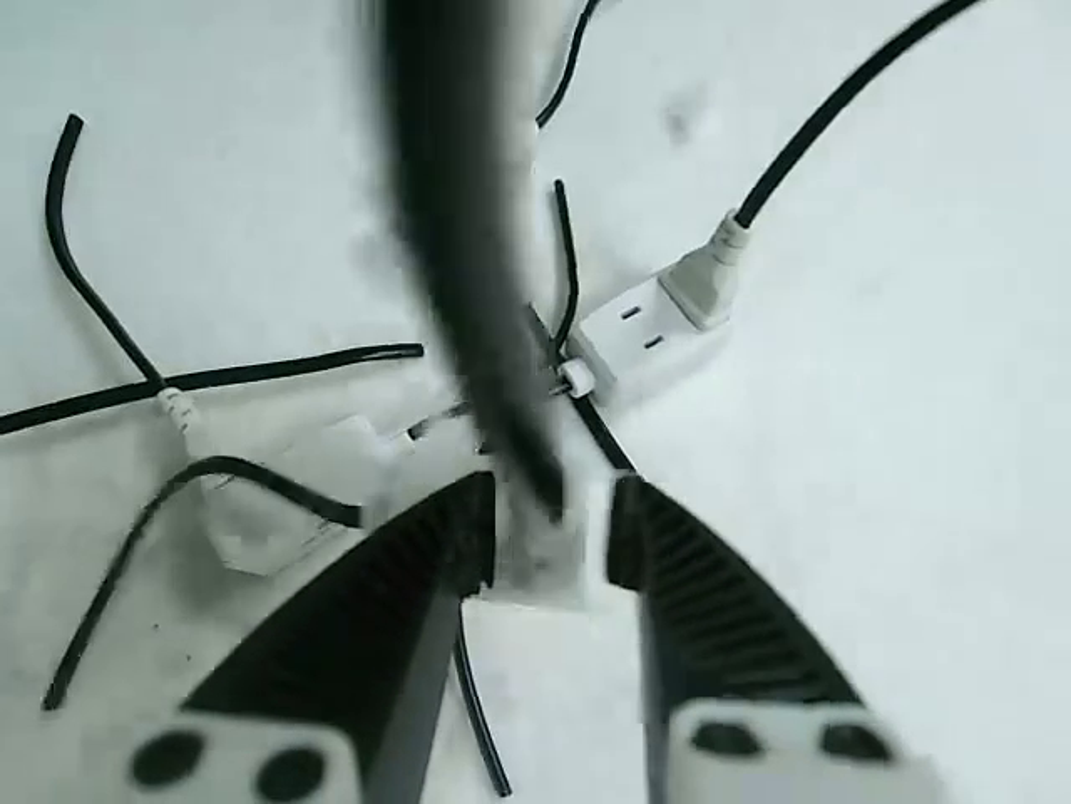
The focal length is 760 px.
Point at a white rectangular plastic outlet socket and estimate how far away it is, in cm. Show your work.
Pixel: (638, 342)
Edge pixels: (619, 295), (672, 380)
Size in the image = √((672 − 619)² + (380 − 295)²) = 100 px
Actual size ≈ 3.1 cm
Depth = focal length × actual size / size in the image = 760 × 3.1 / 100 = 23.6 cm
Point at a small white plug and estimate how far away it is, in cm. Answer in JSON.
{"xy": [700, 280], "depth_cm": 22.2}
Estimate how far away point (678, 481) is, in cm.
23.7
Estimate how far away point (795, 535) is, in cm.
23.2
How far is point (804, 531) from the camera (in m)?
0.23
